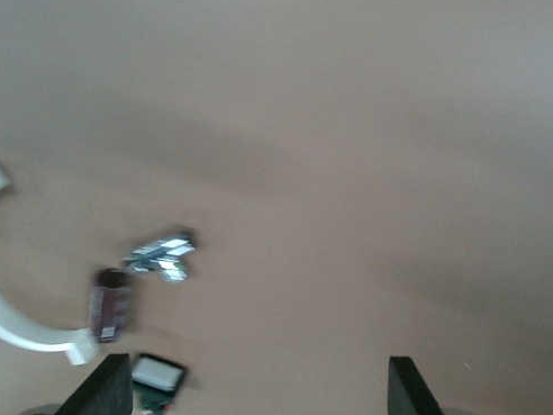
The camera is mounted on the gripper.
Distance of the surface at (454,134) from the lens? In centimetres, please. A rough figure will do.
29cm

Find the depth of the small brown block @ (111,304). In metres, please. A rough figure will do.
0.37m

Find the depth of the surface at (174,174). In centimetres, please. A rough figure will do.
34cm

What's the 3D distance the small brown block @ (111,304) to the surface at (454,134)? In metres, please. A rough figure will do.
0.30m

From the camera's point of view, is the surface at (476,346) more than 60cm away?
No

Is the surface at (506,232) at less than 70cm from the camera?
Yes

